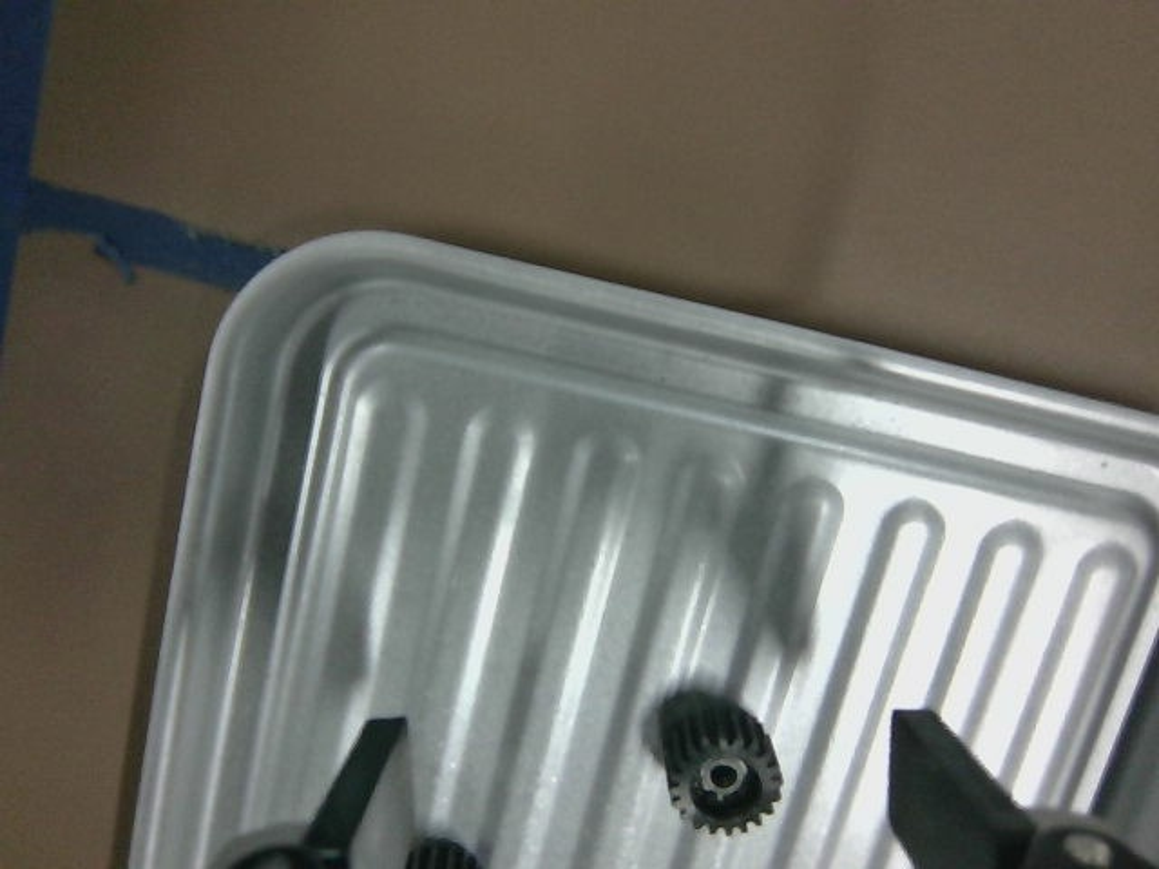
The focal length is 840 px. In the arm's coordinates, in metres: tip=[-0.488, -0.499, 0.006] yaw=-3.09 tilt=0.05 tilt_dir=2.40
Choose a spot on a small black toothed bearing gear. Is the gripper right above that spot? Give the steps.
Small black toothed bearing gear: pixel (721, 768)
Going straight down, the gripper lands at: (645, 734)
Error right in the picture: about 0.014 m
Error up in the picture: about -0.004 m
Picture right, in the arm's axes = (cos(yaw), sin(yaw)) = (cos(-3.09), sin(-3.09)) = (-0.999, -0.052)
Picture up, in the arm's axes = (-sin(yaw), cos(yaw)) = (0.052, -0.999)
Move = error right * picture right + error up * picture up = 0.014 * (-0.999, -0.052) + (-0.004) * (0.052, -0.999) = (-0.014, 0.003) m
New position = tip + move = (-0.488, -0.499) + (-0.014, 0.003) = (-0.502, -0.496) m
Distance to move = sqrt((-0.014)^2 + 0.003^2) = 0.014 m
Lined up (within 0.02 m)? 0.014 < 0.02, so yes
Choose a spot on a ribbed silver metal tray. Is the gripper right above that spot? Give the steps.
Ribbed silver metal tray: pixel (509, 502)
Going straight down, the gripper lands at: (645, 734)
Error right in the picture: about -0.025 m
Error up in the picture: about 0.047 m
Picture right, in the arm's axes = (cos(yaw), sin(yaw)) = (cos(-3.09), sin(-3.09)) = (-0.999, -0.052)
Picture up, in the arm's axes = (-sin(yaw), cos(yaw)) = (0.052, -0.999)
Move = error right * picture right + error up * picture up = -0.025 * (-0.999, -0.052) + 0.047 * (0.052, -0.999) = (0.027, -0.046) m
New position = tip + move = (-0.488, -0.499) + (0.027, -0.046) = (-0.461, -0.545) m
Distance to move = sqrt(0.027^2 + (-0.046)^2) = 0.053 m
Lined up (within 0.02 m)? 0.053 >= 0.02, so no
